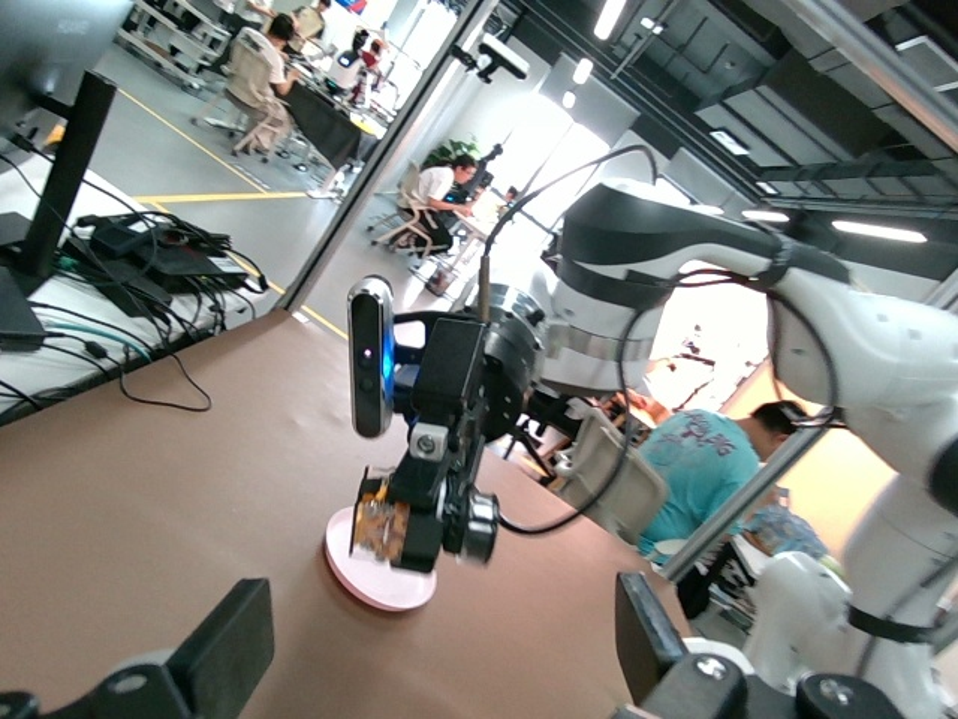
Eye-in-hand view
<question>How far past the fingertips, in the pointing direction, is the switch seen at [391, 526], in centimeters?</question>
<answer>26.4</answer>
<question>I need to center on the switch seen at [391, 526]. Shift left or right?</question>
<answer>left</answer>
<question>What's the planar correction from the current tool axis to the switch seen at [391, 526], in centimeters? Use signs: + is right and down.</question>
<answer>[-5.9, 8.2]</answer>
